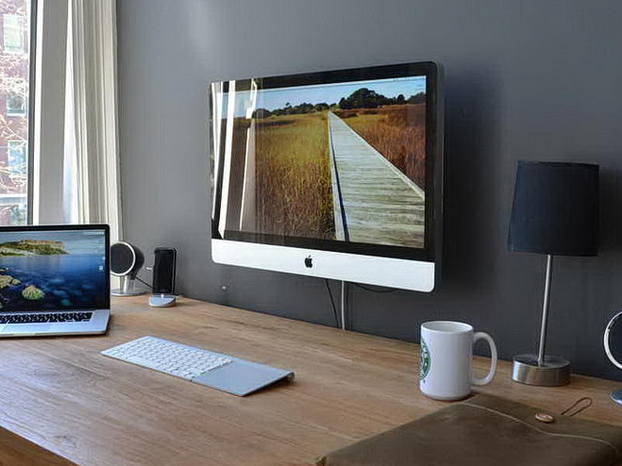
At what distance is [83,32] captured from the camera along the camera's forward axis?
2492mm

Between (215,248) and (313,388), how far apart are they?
2.45 ft

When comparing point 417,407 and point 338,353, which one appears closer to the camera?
point 417,407

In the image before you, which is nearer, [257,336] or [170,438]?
[170,438]

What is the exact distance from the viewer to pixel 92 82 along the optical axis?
8.30 feet

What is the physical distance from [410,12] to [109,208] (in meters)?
1.33

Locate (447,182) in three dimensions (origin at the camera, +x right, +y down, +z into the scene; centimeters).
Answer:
(31, -11, 170)

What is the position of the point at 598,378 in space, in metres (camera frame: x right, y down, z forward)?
(0.57, 0.29, 1.50)

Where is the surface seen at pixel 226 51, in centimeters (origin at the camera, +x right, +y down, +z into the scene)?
(-25, -54, 218)

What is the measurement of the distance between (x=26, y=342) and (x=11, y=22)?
118 cm

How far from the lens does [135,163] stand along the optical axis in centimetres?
254

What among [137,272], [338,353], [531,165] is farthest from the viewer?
[137,272]

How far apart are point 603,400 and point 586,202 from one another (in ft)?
1.18

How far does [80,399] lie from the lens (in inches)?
53.2

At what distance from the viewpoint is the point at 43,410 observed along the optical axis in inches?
50.9

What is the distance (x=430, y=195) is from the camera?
1.58 metres

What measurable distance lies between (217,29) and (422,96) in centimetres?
88

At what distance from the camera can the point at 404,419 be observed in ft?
4.09

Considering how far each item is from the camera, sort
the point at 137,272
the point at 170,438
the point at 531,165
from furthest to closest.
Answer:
the point at 137,272 > the point at 531,165 > the point at 170,438

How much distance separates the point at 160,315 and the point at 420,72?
3.26 ft

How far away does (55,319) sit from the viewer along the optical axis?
1.94m

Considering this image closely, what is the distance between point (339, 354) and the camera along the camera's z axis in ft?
5.44
